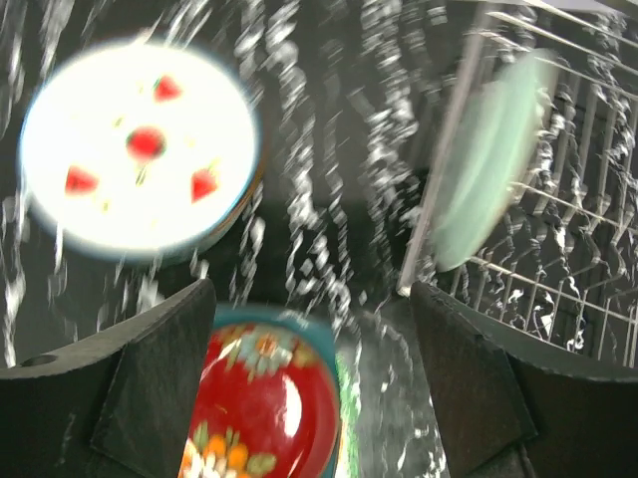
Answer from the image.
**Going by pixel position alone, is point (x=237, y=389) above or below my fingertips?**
below

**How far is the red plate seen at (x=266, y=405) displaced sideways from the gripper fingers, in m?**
0.045 m left

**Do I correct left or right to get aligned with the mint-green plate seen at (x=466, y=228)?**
right

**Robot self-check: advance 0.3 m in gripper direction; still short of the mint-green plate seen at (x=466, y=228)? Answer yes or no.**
no

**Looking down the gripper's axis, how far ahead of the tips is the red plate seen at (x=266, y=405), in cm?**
2.8 cm

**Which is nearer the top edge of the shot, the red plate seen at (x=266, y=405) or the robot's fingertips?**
the robot's fingertips

